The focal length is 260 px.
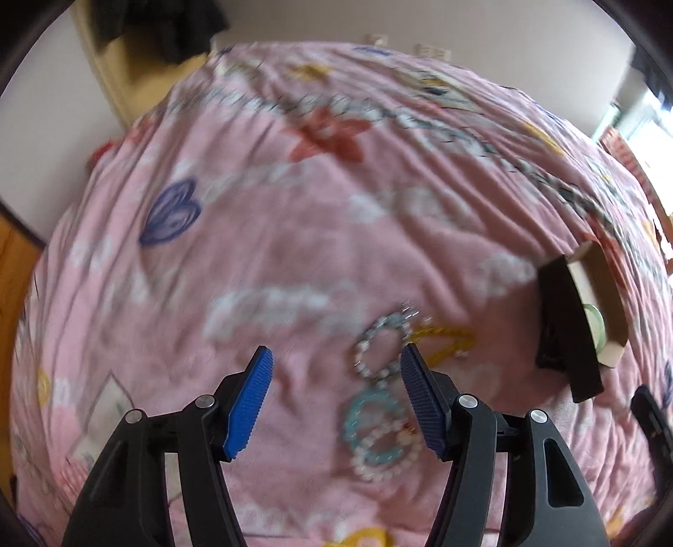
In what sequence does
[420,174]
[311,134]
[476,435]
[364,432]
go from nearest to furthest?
[476,435] < [364,432] < [420,174] < [311,134]

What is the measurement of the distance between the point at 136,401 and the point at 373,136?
47.1 centimetres

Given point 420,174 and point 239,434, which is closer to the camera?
point 239,434

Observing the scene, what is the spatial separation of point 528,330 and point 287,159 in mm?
378

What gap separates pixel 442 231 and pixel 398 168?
108 mm

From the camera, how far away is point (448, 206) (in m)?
0.292

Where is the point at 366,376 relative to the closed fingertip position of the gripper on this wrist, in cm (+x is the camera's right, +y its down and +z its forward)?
(3.0, 4.5, 9.7)

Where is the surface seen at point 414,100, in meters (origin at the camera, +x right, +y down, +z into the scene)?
(0.157, -0.371, 0.389)

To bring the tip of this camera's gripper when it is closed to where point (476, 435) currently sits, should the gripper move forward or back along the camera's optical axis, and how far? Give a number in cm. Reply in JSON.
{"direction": "back", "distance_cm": 7.3}

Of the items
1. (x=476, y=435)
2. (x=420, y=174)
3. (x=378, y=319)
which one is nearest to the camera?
(x=476, y=435)

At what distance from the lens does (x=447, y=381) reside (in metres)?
0.087

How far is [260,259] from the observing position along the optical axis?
0.265 meters

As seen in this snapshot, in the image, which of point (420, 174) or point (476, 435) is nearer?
point (476, 435)

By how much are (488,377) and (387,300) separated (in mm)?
137

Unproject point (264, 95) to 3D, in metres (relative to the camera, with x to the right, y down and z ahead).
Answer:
(-0.150, -0.414, 0.423)

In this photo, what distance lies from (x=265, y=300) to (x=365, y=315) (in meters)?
0.099

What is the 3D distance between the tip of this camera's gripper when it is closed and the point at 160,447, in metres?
0.093

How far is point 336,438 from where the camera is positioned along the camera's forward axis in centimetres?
20.9

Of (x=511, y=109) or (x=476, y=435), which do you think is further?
(x=511, y=109)

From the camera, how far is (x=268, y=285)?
0.837ft

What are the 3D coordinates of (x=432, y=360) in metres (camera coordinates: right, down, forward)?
(0.094, 0.069, 0.231)

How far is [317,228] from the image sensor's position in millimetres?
278

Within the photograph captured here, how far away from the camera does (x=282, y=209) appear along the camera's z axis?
28.7 centimetres

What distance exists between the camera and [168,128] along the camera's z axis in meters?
0.389

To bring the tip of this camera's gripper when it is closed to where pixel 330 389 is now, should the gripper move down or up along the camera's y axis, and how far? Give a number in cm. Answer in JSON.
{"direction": "down", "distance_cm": 5.6}

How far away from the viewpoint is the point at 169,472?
0.182 metres

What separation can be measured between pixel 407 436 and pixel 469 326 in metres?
0.127
